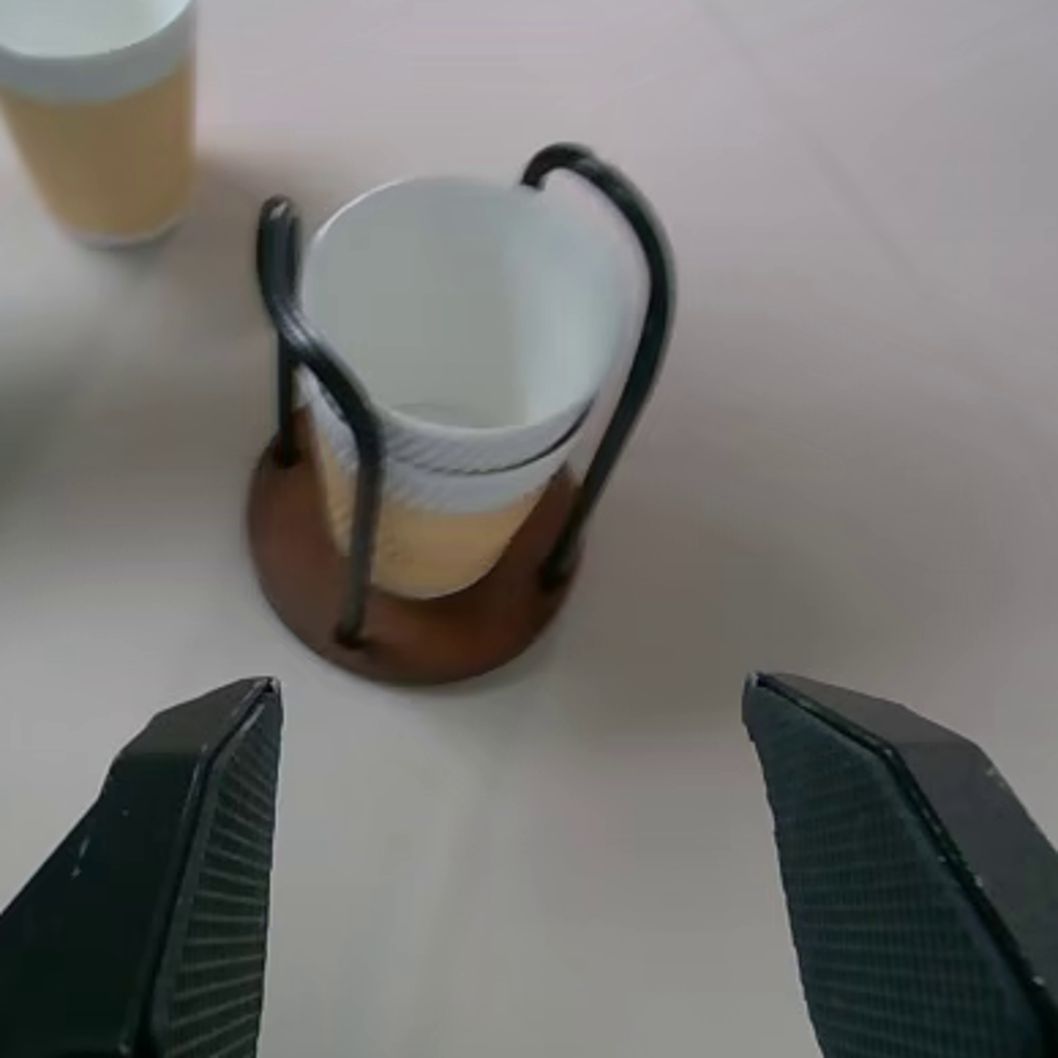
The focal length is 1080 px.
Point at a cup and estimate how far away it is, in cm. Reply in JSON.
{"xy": [473, 301], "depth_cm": 28.0}
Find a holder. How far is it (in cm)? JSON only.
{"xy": [454, 639], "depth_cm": 31.4}
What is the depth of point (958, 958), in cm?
6.6
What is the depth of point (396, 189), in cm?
24.6
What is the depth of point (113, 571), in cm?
32.6
